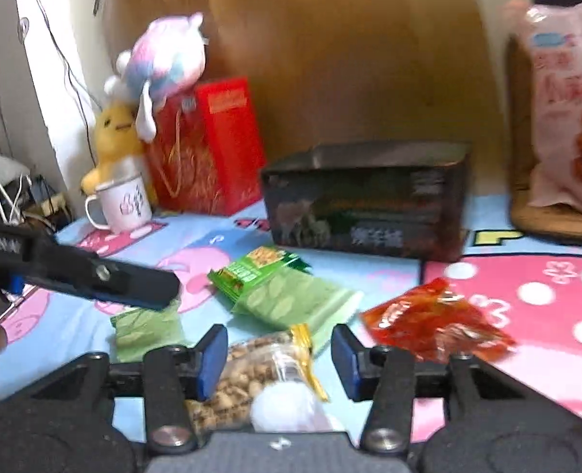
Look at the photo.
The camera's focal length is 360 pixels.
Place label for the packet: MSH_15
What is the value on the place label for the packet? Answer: The place label for the packet is MSH_15.
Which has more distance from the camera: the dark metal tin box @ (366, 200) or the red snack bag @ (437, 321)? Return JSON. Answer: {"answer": "dark metal tin box"}
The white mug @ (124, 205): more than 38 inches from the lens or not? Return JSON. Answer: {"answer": false}
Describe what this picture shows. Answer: Black gripper fingers reach over a colorful tabletop scattered with small shiny packets, with a dark box, a mug and plush toys behind them.
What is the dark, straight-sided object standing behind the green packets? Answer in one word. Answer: Box
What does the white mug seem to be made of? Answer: It seems to be made of ceramic.
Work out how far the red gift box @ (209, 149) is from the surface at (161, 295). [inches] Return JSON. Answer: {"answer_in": 14.4}
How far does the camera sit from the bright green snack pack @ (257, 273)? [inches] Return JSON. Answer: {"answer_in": 11.9}
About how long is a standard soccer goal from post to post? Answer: A standard soccer goal is about 7.32 metres wide between the posts.
